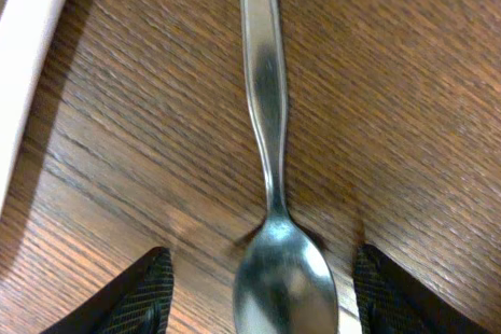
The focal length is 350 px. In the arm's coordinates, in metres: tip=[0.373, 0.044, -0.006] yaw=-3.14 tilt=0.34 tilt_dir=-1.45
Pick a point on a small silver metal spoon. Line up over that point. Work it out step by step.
Small silver metal spoon: at (284, 292)
Going straight down, the gripper lands at: (262, 264)
Offset right in the picture ≈ 0.006 m
Offset up in the picture ≈ -0.007 m
Picture right, in the arm's axes = (cos(yaw), sin(yaw)) = (cos(-3.14), sin(-3.14)) = (-1.000, -0.002)
Picture up, in the arm's axes = (-sin(yaw), cos(yaw)) = (0.002, -1.000)
Move = offset right × picture right + offset up × picture up = 0.006 × (-1.000, -0.002) + (-0.007) × (0.002, -1.000) = (-0.006, 0.007) m
Target = tip + move = (0.373, 0.044) + (-0.006, 0.007) = (0.367, 0.051) m
Distance to move = √((-0.006)² + 0.007²) = 0.009 m
Lined up to begin with (within 0.02 m)? 0.009 < 0.02, so yes
